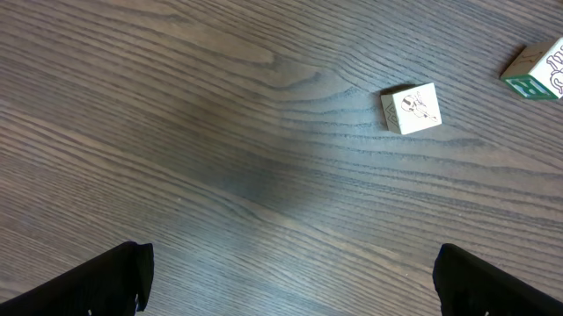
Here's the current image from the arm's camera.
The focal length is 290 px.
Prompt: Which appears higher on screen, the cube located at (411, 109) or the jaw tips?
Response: The cube located at (411, 109) is higher in the frame.

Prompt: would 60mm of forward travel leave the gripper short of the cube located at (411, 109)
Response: yep

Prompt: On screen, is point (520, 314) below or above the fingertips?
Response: In the shot, point (520, 314) is below the fingertips.

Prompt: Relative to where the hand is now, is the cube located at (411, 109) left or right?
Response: Easy: right.

